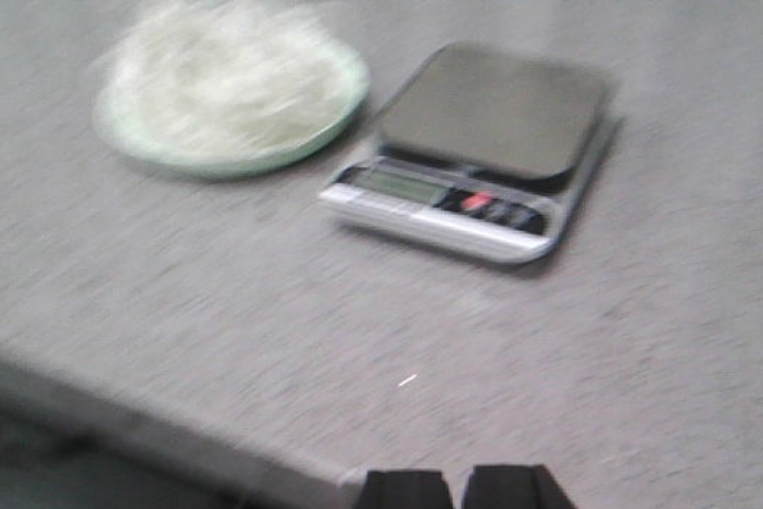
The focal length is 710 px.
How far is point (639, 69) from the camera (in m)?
0.604
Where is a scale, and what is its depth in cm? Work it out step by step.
Position in the image: (489, 147)
Endpoints: (379, 123), (591, 177)
Apparent size = √((591 - 379)² + (177 - 123)²) = 219 px
True size ≈ 14.3 cm
Depth = focal length × true size / apparent size = 710 × 14.3 / 219 = 46.4 cm
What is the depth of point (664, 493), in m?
0.319
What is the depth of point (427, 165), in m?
0.453
